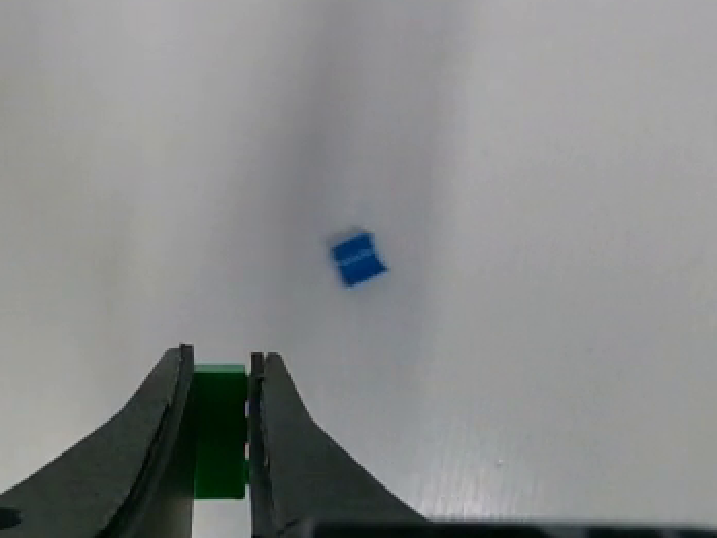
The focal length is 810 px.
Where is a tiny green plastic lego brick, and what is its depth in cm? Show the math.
Pixel: (215, 400)
Edges: (214, 498), (217, 366)
Size in the image = √((217 - 214)² + (498 - 366)²) = 132 px
True size ≈ 2.4 cm
Depth = focal length × true size / size in the image = 810 × 2.4 / 132 = 14.7 cm
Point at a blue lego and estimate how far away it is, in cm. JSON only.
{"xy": [357, 260], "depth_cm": 29.5}
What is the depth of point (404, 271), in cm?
29.8
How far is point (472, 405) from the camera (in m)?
0.295
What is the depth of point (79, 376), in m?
0.291
